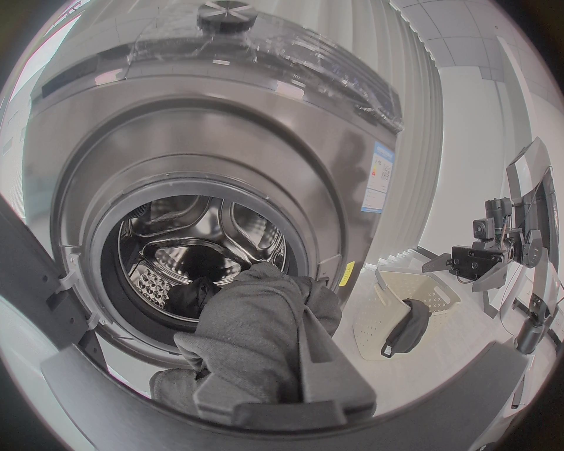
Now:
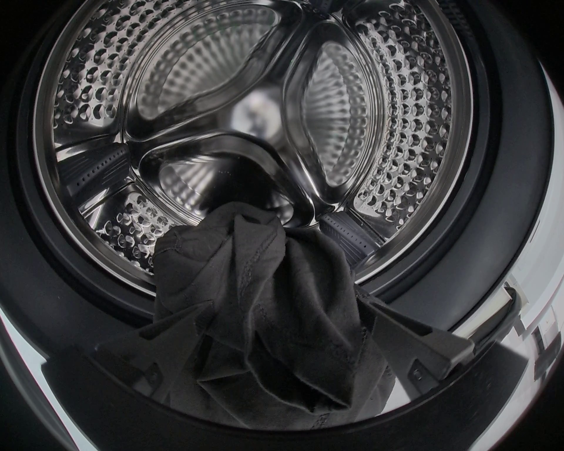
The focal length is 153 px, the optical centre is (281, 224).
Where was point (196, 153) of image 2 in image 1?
[175, 245]
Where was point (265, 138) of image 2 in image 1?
[212, 237]
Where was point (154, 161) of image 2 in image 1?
[150, 249]
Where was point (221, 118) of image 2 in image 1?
[185, 231]
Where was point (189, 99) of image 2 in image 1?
[168, 217]
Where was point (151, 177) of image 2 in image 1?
[149, 257]
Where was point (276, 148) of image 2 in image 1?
[219, 240]
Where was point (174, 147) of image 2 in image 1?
[162, 242]
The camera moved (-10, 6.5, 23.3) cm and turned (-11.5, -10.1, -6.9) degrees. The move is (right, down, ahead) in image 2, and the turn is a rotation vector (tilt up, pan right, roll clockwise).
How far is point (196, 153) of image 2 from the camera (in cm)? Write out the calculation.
Match in image 1: (175, 245)
Lens distortion: too large to triangulate
Estimated depth ≈ 23.1 cm
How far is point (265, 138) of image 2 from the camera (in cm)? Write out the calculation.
Match in image 1: (212, 237)
Lens distortion: too large to triangulate
Estimated depth ≈ 22.5 cm
